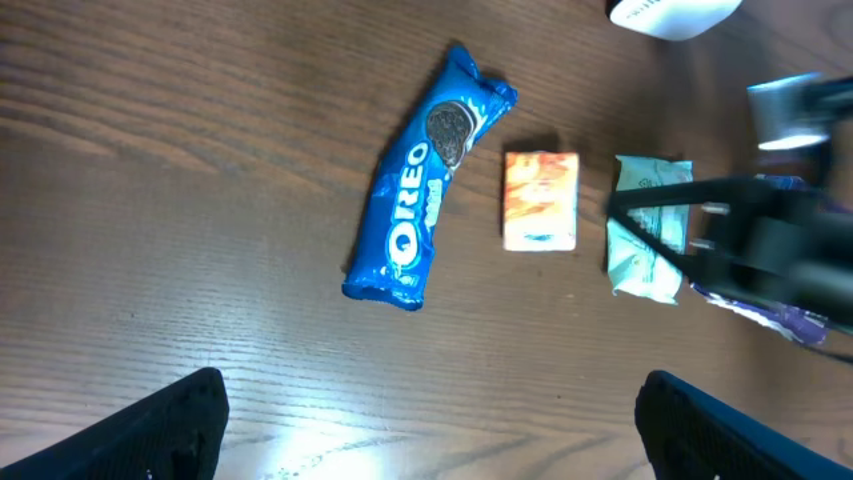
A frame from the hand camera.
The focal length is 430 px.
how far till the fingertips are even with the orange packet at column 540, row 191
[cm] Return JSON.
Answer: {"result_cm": 24.4}
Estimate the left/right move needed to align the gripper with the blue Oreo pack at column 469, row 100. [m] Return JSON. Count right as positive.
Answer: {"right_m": 0.028}
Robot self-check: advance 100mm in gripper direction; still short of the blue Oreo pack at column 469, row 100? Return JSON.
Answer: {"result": true}
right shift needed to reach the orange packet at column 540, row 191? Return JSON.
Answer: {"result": true}
